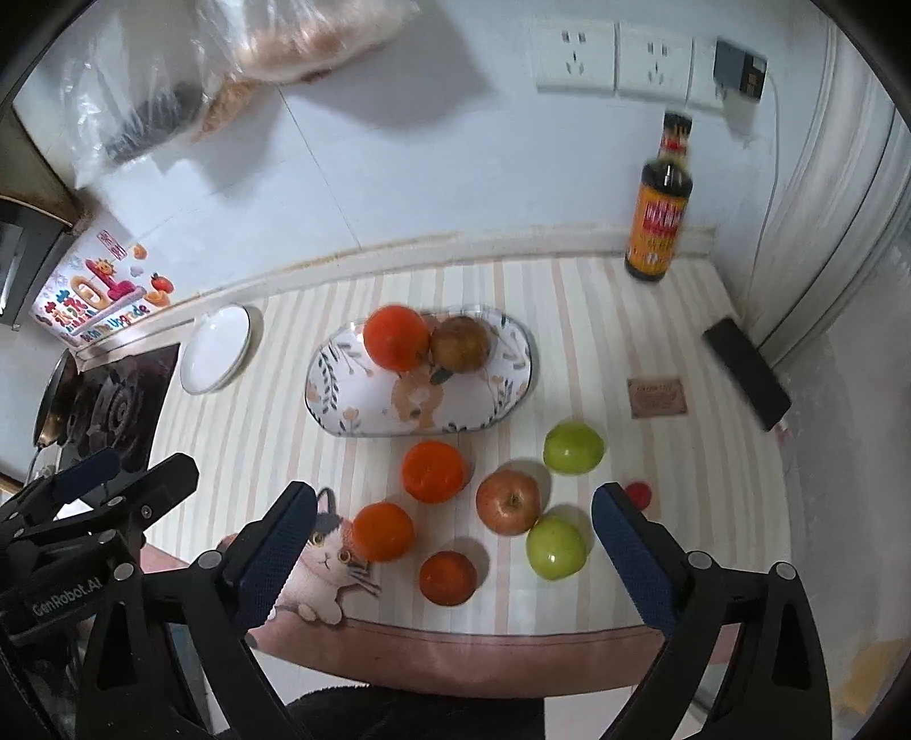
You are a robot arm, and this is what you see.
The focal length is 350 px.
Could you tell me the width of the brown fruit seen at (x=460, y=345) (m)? Maybe 0.066 m.
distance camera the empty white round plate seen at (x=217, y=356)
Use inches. Depth: 20.2 in.
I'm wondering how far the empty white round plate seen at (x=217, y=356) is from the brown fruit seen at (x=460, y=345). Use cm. 44.4 cm
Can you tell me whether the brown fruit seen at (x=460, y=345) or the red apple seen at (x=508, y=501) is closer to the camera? The red apple is nearer.
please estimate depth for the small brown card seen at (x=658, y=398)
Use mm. The small brown card seen at (x=658, y=398) sits about 360 mm away.
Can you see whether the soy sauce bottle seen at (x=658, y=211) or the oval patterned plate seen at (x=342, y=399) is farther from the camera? The oval patterned plate lies farther out.
